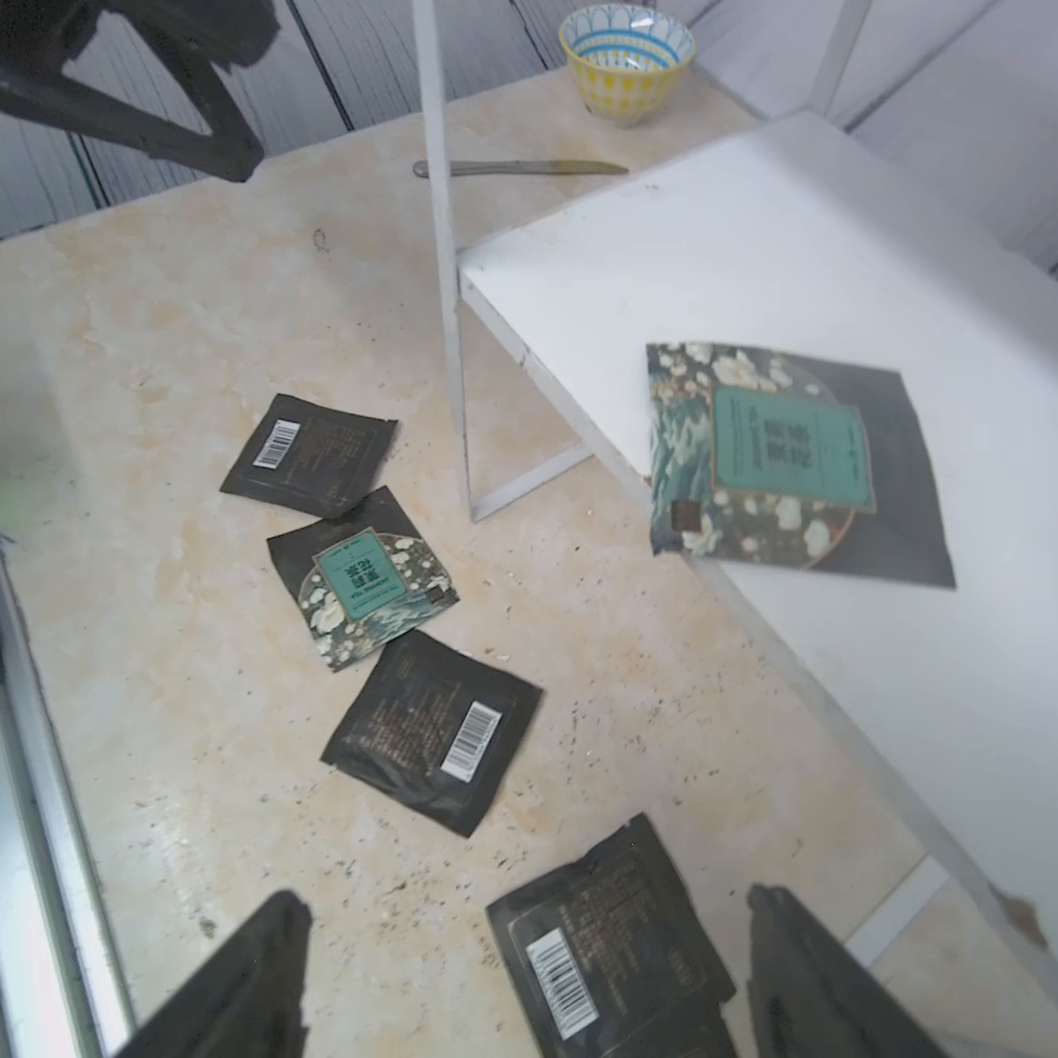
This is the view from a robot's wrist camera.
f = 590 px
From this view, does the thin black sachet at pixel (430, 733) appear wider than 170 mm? no
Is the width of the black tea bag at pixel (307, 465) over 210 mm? no
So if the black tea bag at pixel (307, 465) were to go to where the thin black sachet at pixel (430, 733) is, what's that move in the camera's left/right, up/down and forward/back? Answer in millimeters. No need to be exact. right by 89 mm; down by 135 mm; back by 71 mm
